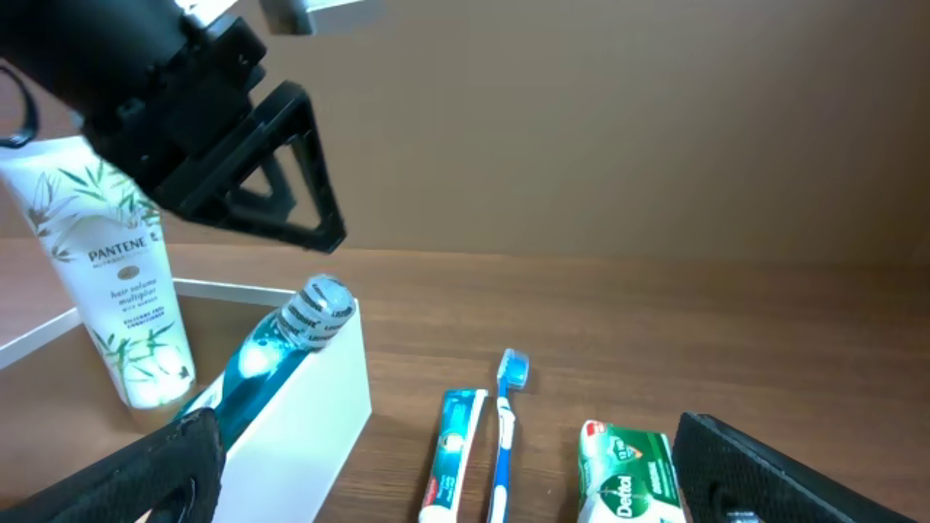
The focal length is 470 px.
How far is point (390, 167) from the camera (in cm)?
59.6
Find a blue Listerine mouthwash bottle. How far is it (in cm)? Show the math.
Position in the image: (295, 331)
Opposite edges: (247, 337), (289, 376)
Span in the image = sqrt((289 - 247)**2 + (376 - 337)**2) = 57 px
Physical span ~ 3.1 cm
Distance = focal length * physical span / span in the image = 470 * 3.1 / 57 = 25.6 cm
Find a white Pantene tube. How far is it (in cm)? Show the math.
Position in the image: (92, 215)
Opposite edges: (50, 141), (187, 391)
Span in the image = sqrt((187 - 50)**2 + (391 - 141)**2) = 285 px
Physical span ~ 18.6 cm
Distance = focal length * physical span / span in the image = 470 * 18.6 / 285 = 30.7 cm
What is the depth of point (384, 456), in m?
0.326
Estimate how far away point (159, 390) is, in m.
0.331
